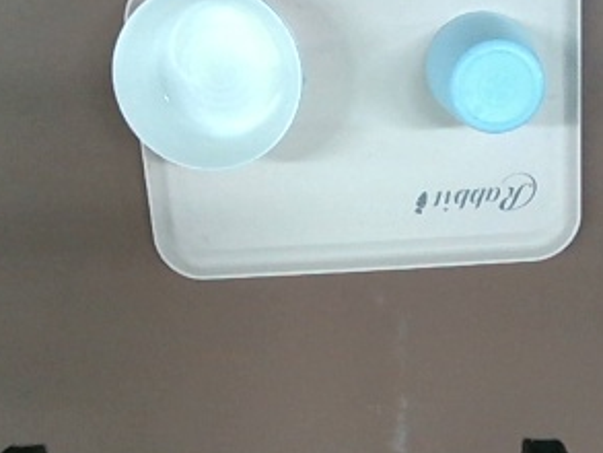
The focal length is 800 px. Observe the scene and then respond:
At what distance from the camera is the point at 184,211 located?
1.926 feet

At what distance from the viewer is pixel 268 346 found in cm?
61.9

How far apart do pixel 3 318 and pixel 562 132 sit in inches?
17.29

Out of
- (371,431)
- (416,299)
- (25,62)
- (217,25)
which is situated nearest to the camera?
(217,25)

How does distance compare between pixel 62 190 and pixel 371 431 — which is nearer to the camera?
pixel 62 190

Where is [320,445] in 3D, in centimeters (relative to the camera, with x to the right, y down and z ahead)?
(1.5, 17.1, 64.3)

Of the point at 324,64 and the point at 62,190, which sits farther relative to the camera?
the point at 62,190

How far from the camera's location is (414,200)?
0.57 metres

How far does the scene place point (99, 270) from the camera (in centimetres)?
60.9

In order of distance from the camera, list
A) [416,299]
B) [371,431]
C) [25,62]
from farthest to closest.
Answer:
[371,431], [416,299], [25,62]

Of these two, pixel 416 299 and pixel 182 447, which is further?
pixel 182 447

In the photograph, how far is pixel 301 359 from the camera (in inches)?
24.42

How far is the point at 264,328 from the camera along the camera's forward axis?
614 millimetres

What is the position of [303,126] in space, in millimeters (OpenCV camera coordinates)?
(2, -71, 559)

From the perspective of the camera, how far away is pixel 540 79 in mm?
426

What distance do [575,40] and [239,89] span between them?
9.06 inches

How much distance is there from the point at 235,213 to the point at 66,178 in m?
0.12

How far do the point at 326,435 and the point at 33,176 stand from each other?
29.7 cm

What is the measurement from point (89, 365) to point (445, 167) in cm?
31.3

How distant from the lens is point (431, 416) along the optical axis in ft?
2.06

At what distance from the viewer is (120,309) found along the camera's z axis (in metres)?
0.62

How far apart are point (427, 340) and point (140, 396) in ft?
0.74

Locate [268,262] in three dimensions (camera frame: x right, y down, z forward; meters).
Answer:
(-0.024, 0.026, 0.595)
